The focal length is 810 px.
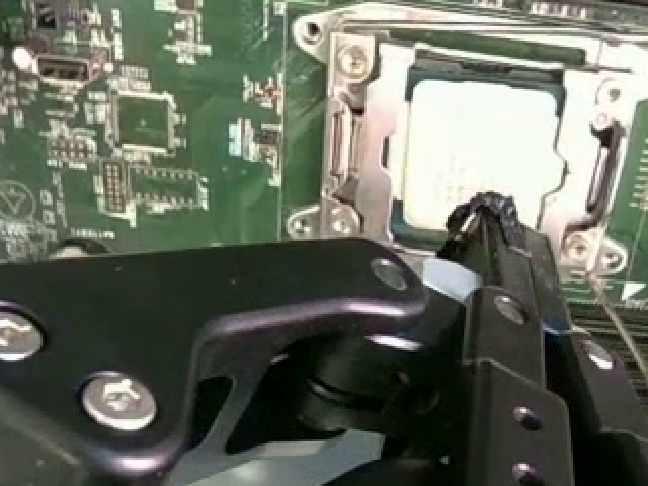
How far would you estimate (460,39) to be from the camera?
0.214 m

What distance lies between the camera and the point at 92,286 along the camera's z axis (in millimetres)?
90

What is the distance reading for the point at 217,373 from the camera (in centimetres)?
9.5

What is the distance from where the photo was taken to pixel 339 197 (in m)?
0.236

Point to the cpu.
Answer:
(474, 150)

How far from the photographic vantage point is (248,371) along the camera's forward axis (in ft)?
0.338

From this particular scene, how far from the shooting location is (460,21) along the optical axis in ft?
0.699

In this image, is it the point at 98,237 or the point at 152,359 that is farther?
the point at 98,237

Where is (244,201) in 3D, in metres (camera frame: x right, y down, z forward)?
(-0.023, -0.012, 0.245)

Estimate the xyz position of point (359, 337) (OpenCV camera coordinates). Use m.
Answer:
(0.005, 0.013, 0.111)

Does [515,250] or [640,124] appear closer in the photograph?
[515,250]

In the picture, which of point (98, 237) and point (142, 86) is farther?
point (98, 237)

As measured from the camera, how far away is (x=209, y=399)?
10.0cm

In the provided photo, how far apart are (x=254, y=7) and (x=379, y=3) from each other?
33 millimetres

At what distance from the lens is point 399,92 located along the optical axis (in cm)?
21.7

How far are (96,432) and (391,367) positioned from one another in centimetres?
5.2

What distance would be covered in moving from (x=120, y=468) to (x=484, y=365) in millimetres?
49

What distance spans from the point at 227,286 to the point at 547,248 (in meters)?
0.084
